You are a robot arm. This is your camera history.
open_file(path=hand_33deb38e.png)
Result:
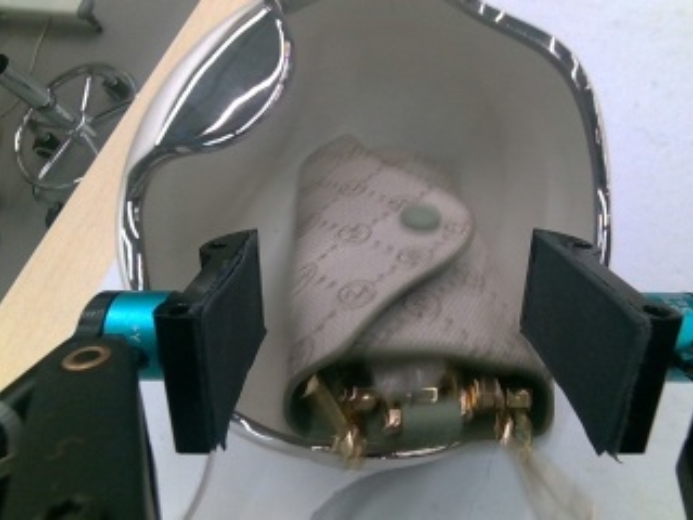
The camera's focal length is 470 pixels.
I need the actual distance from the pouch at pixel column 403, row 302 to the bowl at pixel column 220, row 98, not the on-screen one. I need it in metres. 0.062
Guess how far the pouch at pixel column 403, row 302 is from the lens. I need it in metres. 0.091
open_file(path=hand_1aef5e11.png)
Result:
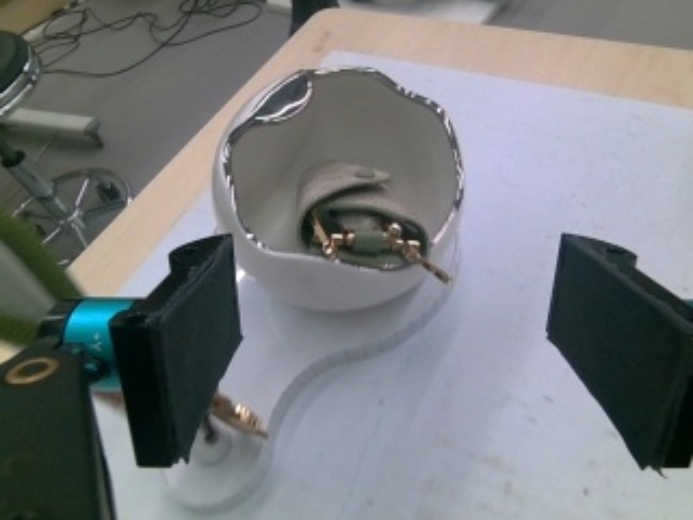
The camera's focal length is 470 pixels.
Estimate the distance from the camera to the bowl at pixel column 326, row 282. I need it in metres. 0.223
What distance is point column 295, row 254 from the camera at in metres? 0.211
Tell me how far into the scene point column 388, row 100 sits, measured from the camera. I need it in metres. 0.274
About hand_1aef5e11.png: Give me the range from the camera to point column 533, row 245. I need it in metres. 0.304
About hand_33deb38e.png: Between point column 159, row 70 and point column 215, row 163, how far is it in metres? 0.234
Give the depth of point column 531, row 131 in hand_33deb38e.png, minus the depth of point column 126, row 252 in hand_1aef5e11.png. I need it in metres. -0.241
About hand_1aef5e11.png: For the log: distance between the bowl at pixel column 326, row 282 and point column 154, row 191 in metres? 0.256
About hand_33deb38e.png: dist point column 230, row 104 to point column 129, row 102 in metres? 1.194
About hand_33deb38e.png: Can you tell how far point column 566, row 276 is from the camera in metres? 0.087
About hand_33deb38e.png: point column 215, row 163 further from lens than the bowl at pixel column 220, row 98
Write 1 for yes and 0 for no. 1
